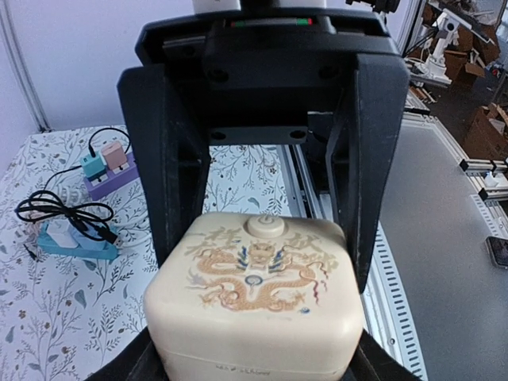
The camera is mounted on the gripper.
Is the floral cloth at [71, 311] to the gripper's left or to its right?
Relative to the gripper, the floral cloth at [71, 311] is on the left.
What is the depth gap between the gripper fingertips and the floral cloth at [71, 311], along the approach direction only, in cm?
The approach-axis offset between the TCP and the floral cloth at [71, 311] is 15.3 centimeters.
